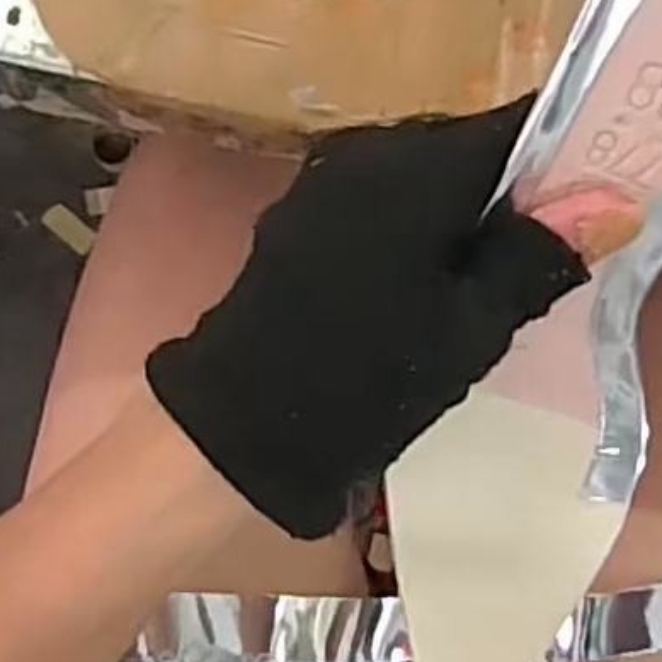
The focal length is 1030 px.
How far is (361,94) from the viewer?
1.122ft

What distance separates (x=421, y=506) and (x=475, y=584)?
1.12 inches

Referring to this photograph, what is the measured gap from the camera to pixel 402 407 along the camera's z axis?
0.250 metres

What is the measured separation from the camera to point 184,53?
34.5 centimetres

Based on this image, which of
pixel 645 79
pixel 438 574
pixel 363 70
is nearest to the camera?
pixel 645 79

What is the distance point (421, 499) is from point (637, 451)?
63 mm

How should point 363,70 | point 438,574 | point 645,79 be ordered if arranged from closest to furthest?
1. point 645,79
2. point 438,574
3. point 363,70

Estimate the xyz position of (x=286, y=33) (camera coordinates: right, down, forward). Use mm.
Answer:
(-14, -96, 344)

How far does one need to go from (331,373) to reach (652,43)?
10.3cm

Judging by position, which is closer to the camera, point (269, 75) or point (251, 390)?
point (251, 390)

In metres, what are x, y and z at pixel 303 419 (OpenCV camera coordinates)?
(-0.006, 0.021, 0.240)

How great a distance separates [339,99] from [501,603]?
16.8 centimetres

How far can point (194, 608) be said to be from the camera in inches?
19.00

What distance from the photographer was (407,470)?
27.9 cm

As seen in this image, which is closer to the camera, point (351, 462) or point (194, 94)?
point (351, 462)

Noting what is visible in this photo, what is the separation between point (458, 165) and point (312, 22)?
0.128 metres

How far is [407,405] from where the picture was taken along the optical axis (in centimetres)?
25.2

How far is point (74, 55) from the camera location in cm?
34.5

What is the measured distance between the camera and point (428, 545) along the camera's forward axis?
0.282 m

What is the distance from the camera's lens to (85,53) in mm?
344

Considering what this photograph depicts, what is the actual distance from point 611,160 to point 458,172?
37mm

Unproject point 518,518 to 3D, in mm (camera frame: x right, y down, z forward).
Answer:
(53, 53, 287)

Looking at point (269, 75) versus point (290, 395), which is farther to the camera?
point (269, 75)
